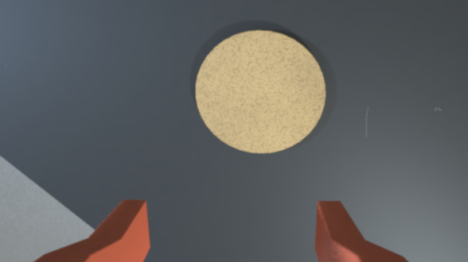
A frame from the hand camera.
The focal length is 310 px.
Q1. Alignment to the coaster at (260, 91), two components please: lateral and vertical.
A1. right: 0.013 metres, up: 0.034 metres

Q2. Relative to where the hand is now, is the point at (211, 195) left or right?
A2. left

